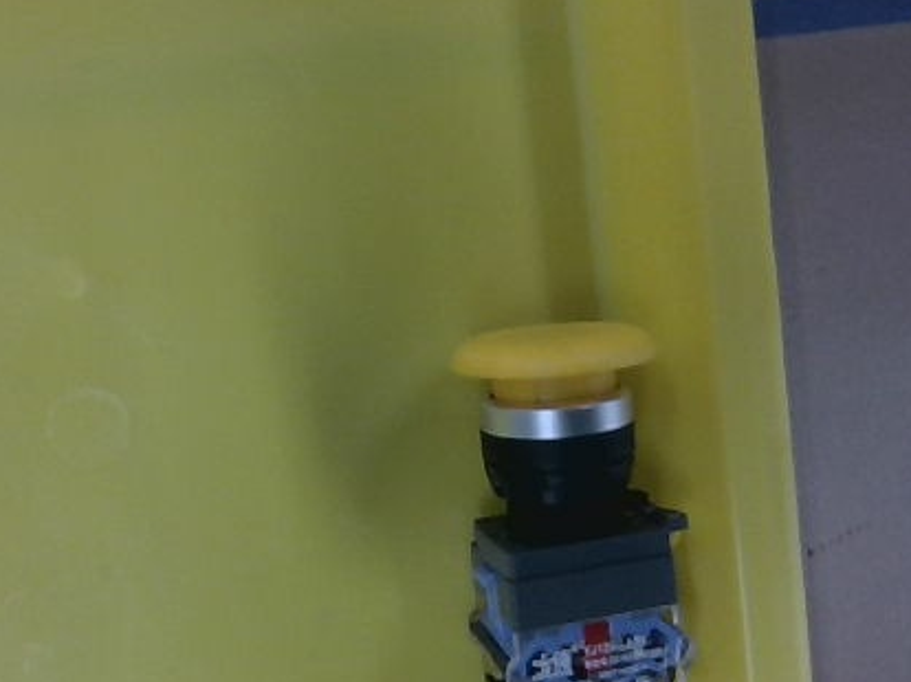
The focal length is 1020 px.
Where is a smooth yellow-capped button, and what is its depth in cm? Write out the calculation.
Position in the image: (562, 364)
Edges: (457, 373), (652, 355)
Size in pixels = √((652 - 457)² + (373 - 355)²) = 196 px
Actual size ≈ 3.6 cm
Depth = focal length × actual size / size in pixels = 1020 × 3.6 / 196 = 18.7 cm
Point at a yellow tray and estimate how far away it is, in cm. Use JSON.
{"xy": [106, 179], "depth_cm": 19.8}
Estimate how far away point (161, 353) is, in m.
0.20
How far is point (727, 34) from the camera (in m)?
0.19
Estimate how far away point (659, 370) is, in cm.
20.2
